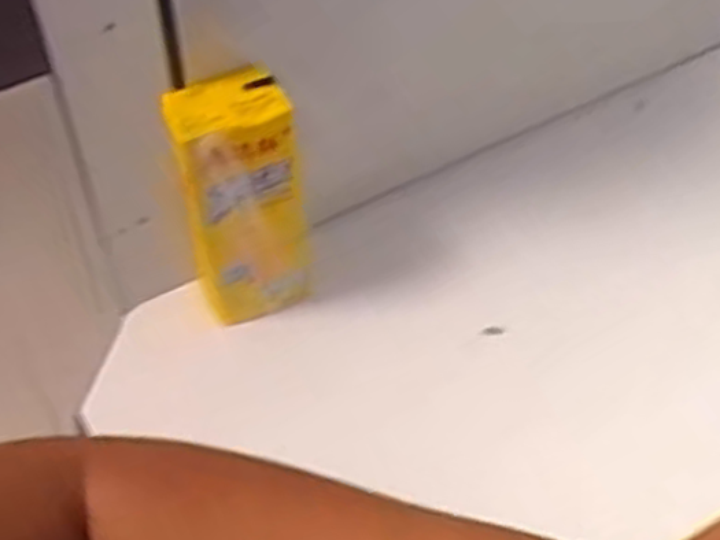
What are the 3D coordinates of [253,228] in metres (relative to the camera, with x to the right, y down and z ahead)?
(-0.053, -0.021, 0.497)

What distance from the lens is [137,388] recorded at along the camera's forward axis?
0.554 meters

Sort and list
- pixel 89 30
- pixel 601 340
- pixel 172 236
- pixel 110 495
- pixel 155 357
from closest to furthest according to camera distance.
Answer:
pixel 110 495 → pixel 155 357 → pixel 601 340 → pixel 89 30 → pixel 172 236

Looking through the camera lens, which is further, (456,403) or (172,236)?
(172,236)

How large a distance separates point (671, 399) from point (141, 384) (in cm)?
31.7

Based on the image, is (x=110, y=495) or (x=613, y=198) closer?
(x=110, y=495)

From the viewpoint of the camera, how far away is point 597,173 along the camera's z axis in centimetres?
63.0

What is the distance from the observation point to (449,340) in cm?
57.0

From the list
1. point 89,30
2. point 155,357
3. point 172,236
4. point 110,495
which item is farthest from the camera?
point 172,236

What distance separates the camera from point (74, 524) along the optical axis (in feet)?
1.190

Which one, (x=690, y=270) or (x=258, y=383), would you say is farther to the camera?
(x=690, y=270)

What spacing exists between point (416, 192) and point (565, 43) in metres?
0.123

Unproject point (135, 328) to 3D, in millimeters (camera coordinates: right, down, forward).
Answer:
(-122, 32, 542)

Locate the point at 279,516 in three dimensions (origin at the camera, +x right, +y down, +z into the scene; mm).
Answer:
(-28, 86, 350)

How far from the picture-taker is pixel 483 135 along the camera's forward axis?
63.0 centimetres

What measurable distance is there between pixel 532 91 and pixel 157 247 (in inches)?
23.84

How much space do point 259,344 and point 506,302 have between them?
14.6 centimetres

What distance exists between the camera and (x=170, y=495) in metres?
0.365

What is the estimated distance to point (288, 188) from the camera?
1.608 feet

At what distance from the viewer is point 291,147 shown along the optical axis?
47.0cm

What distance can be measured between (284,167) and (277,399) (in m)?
0.156

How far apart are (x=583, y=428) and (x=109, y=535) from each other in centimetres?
33.4

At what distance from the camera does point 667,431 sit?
61.5 cm
